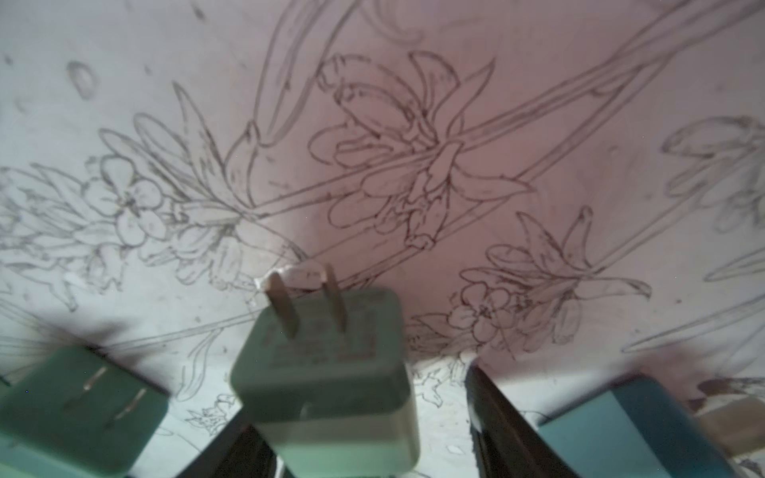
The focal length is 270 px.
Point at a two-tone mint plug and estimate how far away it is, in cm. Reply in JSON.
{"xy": [320, 374], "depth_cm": 5.8}
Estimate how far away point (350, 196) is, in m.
0.068
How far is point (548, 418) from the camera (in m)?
0.105
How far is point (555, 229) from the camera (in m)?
0.070
